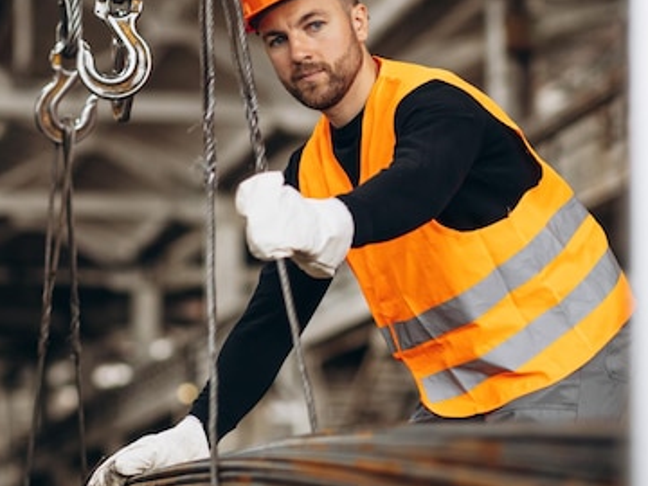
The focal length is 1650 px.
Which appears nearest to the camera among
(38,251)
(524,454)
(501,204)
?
(524,454)

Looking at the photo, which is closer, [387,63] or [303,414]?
[387,63]

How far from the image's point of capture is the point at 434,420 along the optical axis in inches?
143

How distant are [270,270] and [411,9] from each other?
1235cm

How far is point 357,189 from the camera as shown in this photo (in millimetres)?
2829

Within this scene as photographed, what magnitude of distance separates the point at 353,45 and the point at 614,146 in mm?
10084

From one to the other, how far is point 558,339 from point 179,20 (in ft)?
43.6

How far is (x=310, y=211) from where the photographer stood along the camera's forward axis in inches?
104

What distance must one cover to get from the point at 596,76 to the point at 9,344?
58.2ft

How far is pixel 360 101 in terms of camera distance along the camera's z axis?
11.4ft

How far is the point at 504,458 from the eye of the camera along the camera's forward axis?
2.07 metres

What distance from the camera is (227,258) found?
893 inches

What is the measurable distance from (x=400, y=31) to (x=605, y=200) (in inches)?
147

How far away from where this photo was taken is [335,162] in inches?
142

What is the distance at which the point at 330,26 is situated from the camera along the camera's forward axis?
3.45 m

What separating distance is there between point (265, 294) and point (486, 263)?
1.98 feet

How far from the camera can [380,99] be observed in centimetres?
339

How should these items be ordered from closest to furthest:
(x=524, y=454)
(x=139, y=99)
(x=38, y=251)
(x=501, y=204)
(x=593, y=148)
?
1. (x=524, y=454)
2. (x=501, y=204)
3. (x=593, y=148)
4. (x=139, y=99)
5. (x=38, y=251)

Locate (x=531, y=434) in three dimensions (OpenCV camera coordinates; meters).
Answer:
(0.26, 0.24, 2.04)

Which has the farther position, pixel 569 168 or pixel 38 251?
pixel 38 251

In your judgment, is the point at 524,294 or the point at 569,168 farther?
the point at 569,168

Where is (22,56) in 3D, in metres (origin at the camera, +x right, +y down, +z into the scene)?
(-2.94, -1.81, 16.06)

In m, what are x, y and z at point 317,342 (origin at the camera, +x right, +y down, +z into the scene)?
(-0.07, 1.17, 19.24)
